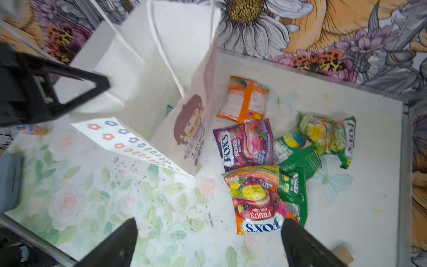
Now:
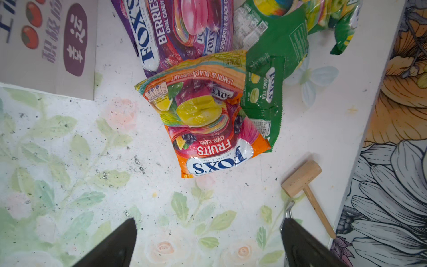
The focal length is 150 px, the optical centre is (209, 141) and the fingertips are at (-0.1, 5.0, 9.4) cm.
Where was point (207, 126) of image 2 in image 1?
[257, 200]
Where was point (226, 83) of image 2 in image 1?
[269, 180]
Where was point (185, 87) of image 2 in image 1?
[247, 179]
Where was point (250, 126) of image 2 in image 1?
[283, 205]
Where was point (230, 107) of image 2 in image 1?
[271, 192]
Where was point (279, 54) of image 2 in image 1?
[301, 166]
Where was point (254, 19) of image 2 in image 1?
[284, 147]
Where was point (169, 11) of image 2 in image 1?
[241, 143]
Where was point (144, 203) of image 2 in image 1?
[208, 248]
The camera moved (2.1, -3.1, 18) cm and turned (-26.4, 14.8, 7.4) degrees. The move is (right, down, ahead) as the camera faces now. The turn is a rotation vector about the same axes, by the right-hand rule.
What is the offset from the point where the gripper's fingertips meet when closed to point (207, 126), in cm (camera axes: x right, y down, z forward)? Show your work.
Same point in image 1: (257, 200)
Lens distortion: small
Without the rotation = (257, 200) rotated by (26.4, -14.8, -7.4) degrees = (217, 123)
Shift in x = 217 - 207 = 10 px
Pixels from centre = 217 - 209 = 8 px
Depth = (focal length * move right - pixels from centre * move ahead) / shift = (150 * 2.1 - 8 * 18) / 10 = (315 - 144) / 10 = 171 / 10 = 17.1 cm
Right of the camera = (x - centre x) * depth / focal length = (207 - 209) * 17.1 / 150 = -0.2 cm
Down from the camera = (y - centre y) * depth / focal length = (126 - 141) * 17.1 / 150 = -1.7 cm
From the fingertips = (right, down, depth) - fingertips = (-0.2, -1.7, 17.1) - (-0.1, 5.0, 9.4) = (-0.1, -6.7, 7.7) cm
Between the fingers? no
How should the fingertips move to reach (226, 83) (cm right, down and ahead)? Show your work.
Same point in image 1: (269, 180)
Lens distortion: small, but non-square pixels can throw off triangulation
Depth by eye ~ 15.7 cm
Right of the camera ~ 1.9 cm
Down from the camera ~ -5.6 cm
From the fingertips = (right, down, depth) - fingertips = (1.9, -5.6, 15.7) - (-0.1, 5.0, 9.4) = (2.0, -10.6, 6.3) cm
Between the fingers? no
